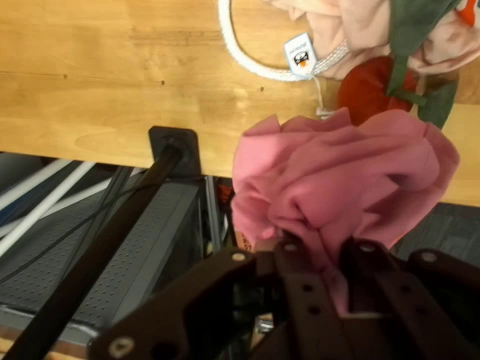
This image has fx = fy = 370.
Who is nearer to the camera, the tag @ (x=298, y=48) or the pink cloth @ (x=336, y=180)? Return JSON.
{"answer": "pink cloth"}
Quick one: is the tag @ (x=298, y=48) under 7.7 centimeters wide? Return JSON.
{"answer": true}
